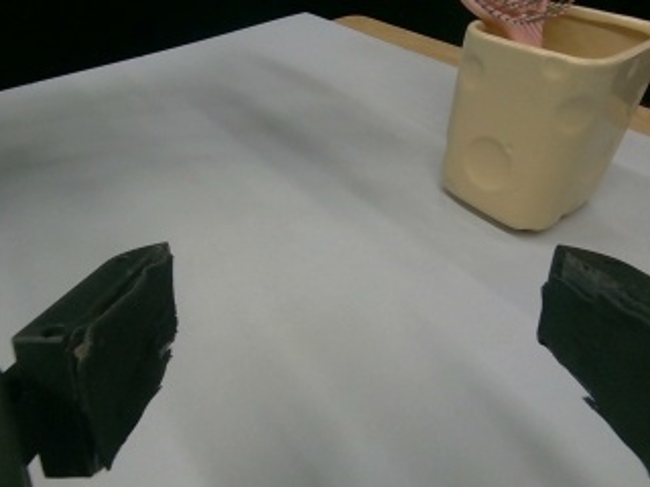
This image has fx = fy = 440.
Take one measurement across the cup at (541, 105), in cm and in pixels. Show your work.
Real size ~ 10.2 cm
Edge pixels: (459, 66), (619, 142)
Size in pixels = sqrt((619 - 459)**2 + (142 - 66)**2) = 177 px
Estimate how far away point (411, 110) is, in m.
0.401
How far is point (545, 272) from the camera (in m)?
0.251
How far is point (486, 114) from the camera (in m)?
0.246
